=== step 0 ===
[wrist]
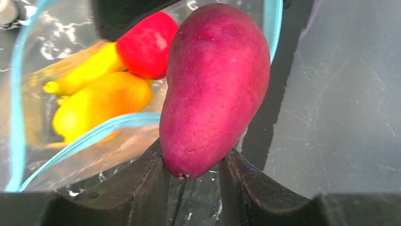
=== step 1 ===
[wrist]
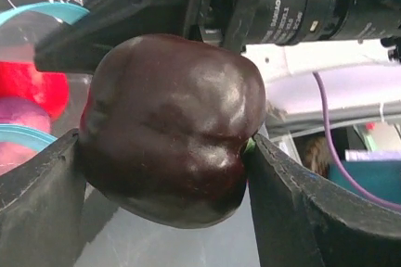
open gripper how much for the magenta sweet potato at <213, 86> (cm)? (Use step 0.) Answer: 4
